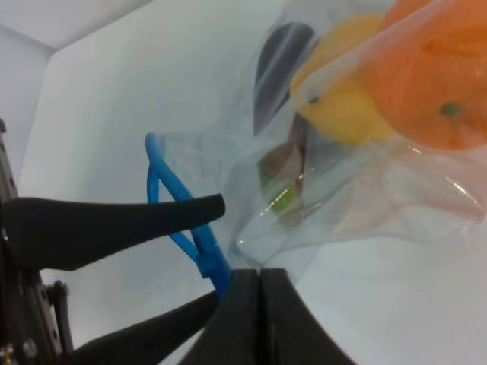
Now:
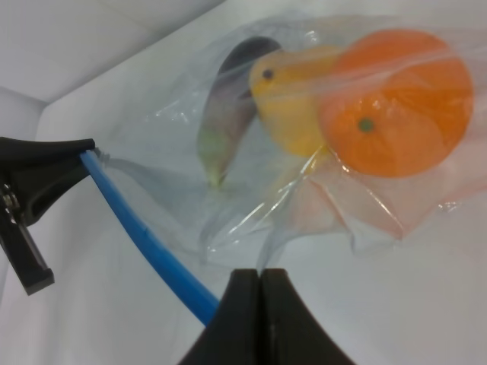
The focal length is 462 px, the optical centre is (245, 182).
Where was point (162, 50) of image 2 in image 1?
out of view
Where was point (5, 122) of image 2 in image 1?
[11, 67]
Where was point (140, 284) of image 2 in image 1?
[153, 245]
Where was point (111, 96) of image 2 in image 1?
[127, 45]
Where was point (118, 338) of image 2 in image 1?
[127, 300]
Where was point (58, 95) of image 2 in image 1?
[68, 41]
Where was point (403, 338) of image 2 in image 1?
[455, 324]
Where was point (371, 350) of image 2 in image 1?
[416, 333]
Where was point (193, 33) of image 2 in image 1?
out of view
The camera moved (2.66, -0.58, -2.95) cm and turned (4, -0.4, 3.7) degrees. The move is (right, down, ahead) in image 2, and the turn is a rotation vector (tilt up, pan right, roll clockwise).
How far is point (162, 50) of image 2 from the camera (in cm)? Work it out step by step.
Same point in image 1: out of view, so can't triangulate
Estimated depth ≈ 54.0 cm
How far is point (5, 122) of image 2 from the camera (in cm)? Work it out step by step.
Same point in image 1: (11, 67)
Lens distortion: small
Without the rotation = (11, 67) rotated by (-4, 0.4, -3.7) degrees = (12, 116)
Parallax in x = 12 - 5 = 7 px, too small to triangulate
Estimated depth ≈ 77.9 cm
